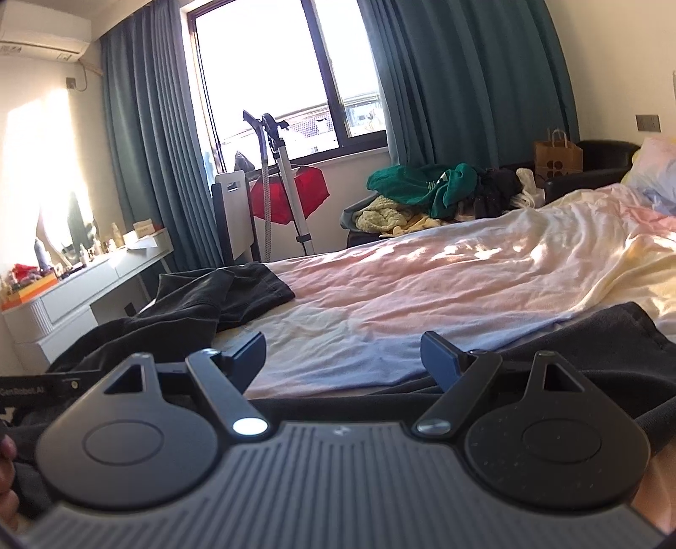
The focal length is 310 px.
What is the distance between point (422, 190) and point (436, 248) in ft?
3.335

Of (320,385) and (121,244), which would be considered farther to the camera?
(121,244)

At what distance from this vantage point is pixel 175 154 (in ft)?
5.825

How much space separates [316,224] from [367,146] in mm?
597

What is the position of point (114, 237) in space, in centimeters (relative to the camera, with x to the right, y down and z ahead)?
(-145.5, -15.4, 161.1)

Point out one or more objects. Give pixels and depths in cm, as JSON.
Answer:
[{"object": "pastel bedsheet", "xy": [422, 287], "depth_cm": 54.4}]

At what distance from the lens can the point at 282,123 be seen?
3.751 feet

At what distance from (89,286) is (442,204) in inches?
69.32

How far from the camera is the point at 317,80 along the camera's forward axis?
72.48 inches

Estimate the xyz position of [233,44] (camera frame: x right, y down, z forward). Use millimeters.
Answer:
(-803, -1576, 1783)

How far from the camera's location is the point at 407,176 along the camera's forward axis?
64.34 inches

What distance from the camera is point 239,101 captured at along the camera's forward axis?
1.933 metres

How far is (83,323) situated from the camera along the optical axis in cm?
103.6

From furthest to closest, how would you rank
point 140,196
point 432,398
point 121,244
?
1. point 140,196
2. point 121,244
3. point 432,398

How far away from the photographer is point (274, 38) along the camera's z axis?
1.755 metres

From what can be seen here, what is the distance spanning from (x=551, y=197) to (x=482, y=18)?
4.305ft

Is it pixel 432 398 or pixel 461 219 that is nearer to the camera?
pixel 432 398

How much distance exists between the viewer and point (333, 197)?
193.2 cm
